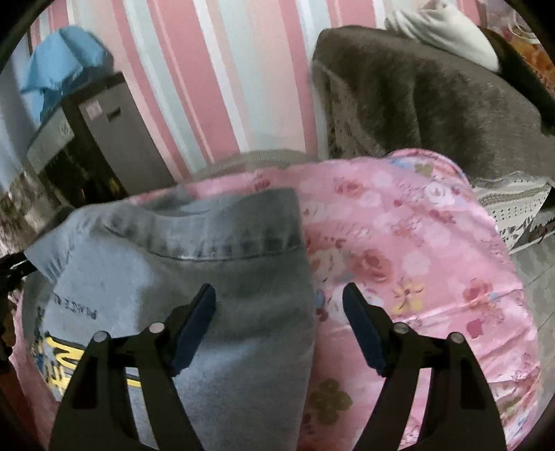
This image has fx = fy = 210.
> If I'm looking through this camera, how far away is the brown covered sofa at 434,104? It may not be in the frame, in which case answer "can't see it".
0.181 meters
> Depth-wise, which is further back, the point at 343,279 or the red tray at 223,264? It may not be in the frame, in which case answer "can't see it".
can't see it
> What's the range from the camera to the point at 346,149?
0.528 meters
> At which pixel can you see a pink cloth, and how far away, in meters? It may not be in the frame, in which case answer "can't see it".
416,264, 0.148 meters
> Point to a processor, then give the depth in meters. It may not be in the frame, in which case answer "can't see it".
can't see it
